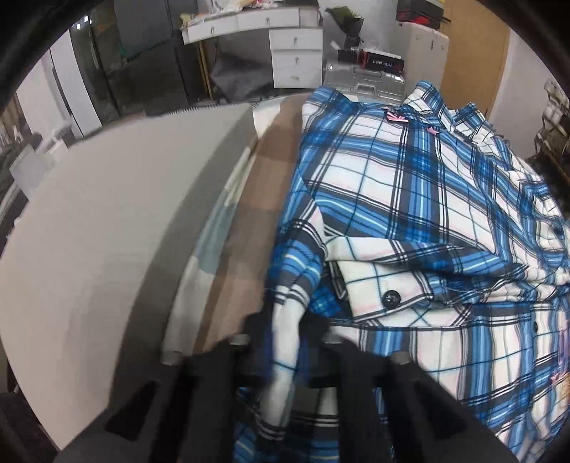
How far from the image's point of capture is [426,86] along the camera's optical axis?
232 mm

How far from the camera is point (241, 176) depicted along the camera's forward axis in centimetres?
17.1

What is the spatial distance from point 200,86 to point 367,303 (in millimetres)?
1861

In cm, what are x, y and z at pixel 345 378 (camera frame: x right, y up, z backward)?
(1.9, -4.3, -5.8)

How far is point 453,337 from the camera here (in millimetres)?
93

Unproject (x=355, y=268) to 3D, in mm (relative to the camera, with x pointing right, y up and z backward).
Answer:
(39, -15, -116)

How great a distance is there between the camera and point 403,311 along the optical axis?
0.105 metres

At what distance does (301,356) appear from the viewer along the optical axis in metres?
0.077

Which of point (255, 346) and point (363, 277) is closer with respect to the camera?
point (255, 346)

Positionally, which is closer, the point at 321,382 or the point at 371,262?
the point at 321,382

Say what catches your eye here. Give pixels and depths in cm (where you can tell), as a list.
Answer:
- silver case [363, 76]: 87.6 cm
- plain grey padded panel [106, 232]
- dark button [390, 298]: 10.6 cm

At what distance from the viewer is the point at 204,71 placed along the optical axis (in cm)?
119.6

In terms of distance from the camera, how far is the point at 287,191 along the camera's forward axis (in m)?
0.158

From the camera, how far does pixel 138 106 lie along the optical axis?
4.452 ft

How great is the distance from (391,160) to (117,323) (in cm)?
21.7

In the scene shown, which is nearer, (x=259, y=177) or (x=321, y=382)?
(x=321, y=382)

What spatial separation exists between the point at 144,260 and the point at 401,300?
5.35 inches

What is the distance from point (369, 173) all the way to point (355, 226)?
0.053 metres
